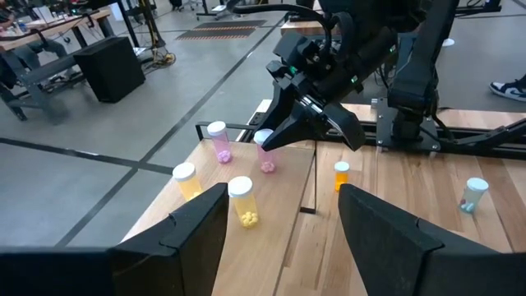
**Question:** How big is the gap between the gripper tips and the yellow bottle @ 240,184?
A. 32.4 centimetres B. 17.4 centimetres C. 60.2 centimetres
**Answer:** B.

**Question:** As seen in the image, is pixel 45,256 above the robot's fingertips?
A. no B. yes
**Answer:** A.

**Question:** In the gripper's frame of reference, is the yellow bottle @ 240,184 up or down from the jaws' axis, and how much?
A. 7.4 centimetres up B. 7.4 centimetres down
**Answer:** B.

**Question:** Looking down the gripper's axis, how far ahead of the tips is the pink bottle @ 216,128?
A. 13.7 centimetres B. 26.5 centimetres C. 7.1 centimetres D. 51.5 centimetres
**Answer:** B.

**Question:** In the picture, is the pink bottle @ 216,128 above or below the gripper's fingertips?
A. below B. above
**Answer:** B.

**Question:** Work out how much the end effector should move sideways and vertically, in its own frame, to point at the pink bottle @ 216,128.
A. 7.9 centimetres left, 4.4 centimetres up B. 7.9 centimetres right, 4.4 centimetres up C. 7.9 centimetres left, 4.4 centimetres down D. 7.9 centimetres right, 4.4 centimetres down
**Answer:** C.

